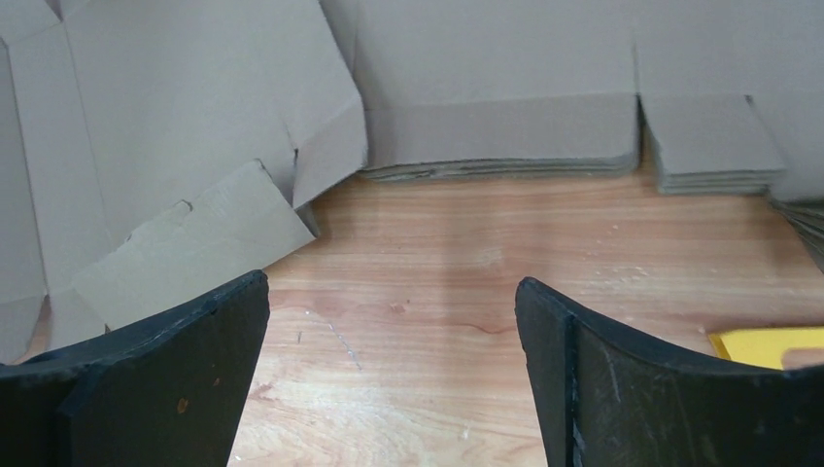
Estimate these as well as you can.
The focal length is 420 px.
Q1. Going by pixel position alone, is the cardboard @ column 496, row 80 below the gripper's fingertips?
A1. no

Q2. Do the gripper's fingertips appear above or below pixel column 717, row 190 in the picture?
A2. below

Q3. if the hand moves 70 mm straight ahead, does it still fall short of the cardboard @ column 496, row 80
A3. yes

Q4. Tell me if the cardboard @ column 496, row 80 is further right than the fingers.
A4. yes

